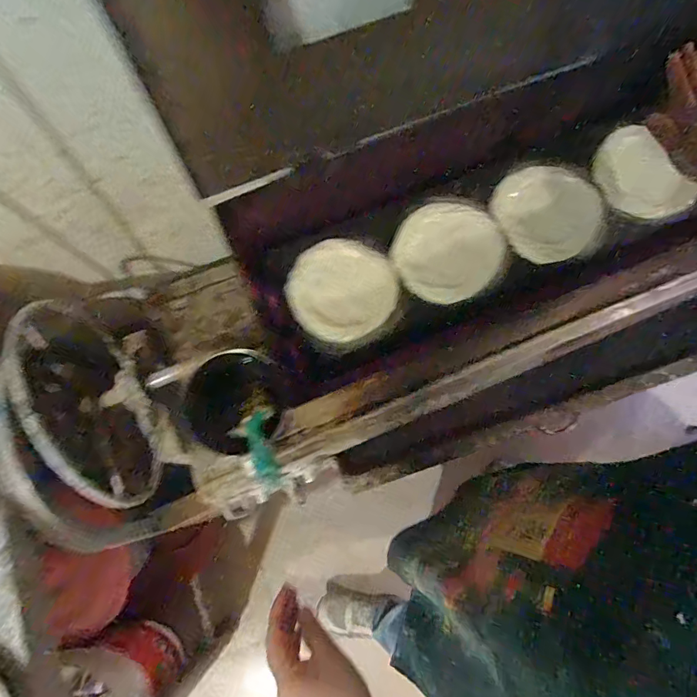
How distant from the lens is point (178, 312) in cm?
70.9

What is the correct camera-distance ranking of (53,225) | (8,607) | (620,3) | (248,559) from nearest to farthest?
1. (620,3)
2. (8,607)
3. (53,225)
4. (248,559)

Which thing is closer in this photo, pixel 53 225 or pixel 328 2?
pixel 328 2

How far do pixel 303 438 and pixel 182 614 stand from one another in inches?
29.03

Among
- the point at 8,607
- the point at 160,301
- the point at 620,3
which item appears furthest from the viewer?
the point at 160,301

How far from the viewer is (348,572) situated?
1.241 meters

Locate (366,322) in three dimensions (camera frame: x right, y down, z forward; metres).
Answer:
(0.023, -0.034, 0.556)

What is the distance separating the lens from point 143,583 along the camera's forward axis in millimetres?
1031

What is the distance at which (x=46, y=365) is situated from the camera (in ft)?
1.814

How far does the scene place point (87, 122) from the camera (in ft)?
1.553

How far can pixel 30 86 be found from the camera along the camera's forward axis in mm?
426

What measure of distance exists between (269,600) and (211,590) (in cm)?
16.0

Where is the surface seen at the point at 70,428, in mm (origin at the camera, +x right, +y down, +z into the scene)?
(-371, 106, 574)

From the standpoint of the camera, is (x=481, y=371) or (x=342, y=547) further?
(x=342, y=547)

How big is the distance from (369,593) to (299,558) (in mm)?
217

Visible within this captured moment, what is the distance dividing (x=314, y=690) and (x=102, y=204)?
630 millimetres

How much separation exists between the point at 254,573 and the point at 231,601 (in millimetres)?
86

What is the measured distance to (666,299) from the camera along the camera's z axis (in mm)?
723

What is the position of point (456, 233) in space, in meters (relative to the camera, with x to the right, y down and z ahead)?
(0.147, -0.156, 0.585)

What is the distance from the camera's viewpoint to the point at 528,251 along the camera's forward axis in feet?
1.894

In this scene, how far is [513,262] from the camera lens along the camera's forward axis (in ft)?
1.876

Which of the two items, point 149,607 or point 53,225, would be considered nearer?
point 53,225

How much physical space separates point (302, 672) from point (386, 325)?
0.370 m
